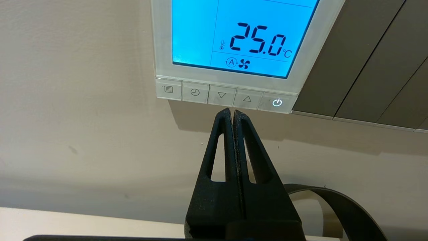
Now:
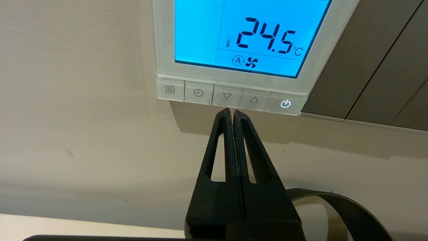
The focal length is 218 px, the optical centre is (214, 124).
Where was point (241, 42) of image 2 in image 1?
[234, 45]
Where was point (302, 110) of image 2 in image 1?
[293, 108]
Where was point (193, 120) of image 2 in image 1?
[191, 118]
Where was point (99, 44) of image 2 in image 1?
[102, 46]
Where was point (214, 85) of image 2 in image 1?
[209, 85]
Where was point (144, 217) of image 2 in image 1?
[145, 212]
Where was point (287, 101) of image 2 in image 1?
[278, 100]
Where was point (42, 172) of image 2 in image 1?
[47, 168]
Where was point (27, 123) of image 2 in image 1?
[33, 120]
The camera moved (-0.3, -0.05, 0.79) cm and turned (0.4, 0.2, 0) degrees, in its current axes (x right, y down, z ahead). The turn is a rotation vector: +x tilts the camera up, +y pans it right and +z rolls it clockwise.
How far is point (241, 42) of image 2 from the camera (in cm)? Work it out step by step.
In image 1: (234, 45)
Lens distortion: small
Corrected for the turn = (234, 45) rotated by (-0.4, -0.2, 0) degrees = (233, 47)
Shift in x = 233 - 241 = -8 px, too small to triangulate
Depth by eye: about 10.2 cm
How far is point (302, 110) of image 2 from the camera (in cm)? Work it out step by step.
In image 1: (293, 108)
Lens distortion: small
Corrected for the turn = (293, 108) rotated by (-0.4, -0.2, 0) degrees = (292, 110)
Shift in x = 292 - 302 = -10 px
Pixels from centre = 292 - 214 = 78 px
Depth = (focal length * move right - pixels from centre * move ahead) / shift = (218 * (-0.3) - 78 * 0.79) / (-10) = (-65.4 - 61.62) / (-10) = -127.02 / (-10) = 12.7 cm
